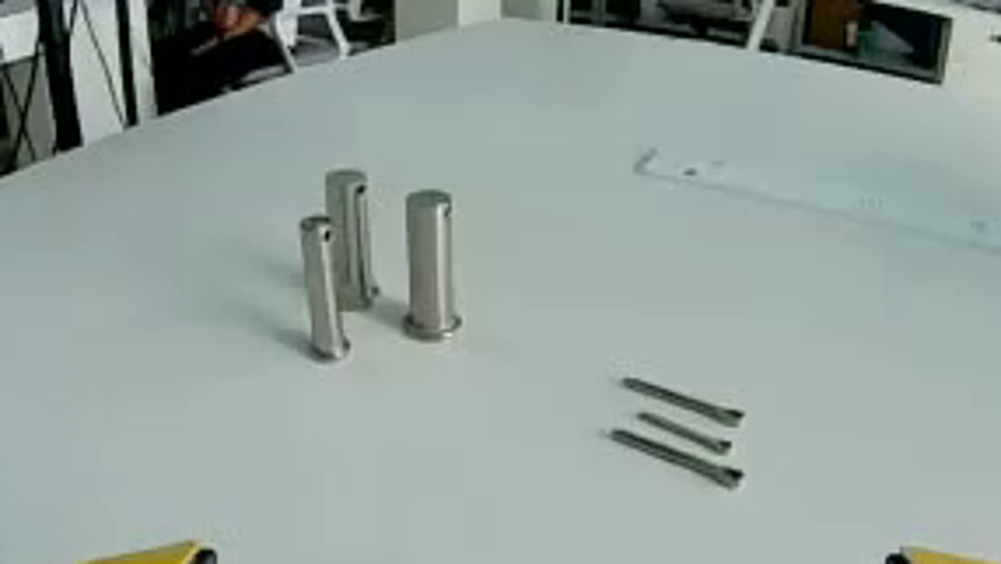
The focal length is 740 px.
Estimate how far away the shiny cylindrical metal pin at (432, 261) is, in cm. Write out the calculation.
Actual size ≈ 6.8 cm
Edges: (432, 190), (432, 338)
Size in pixels = 338 − 190 = 148 px
Distance from the camera = focal length × actual size ÷ size in pixels = 740 × 6.8 ÷ 148 = 34.0 cm
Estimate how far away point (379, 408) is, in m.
0.285
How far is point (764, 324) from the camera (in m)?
0.349
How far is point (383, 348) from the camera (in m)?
0.321
